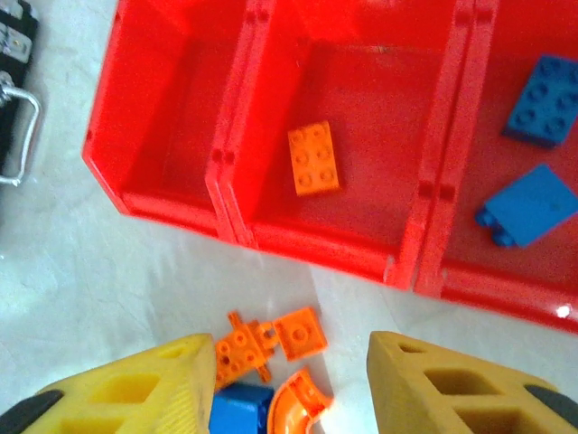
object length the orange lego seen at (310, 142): 0.05 metres
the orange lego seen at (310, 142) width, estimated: 0.03 metres
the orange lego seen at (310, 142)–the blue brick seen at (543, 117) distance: 0.14 metres
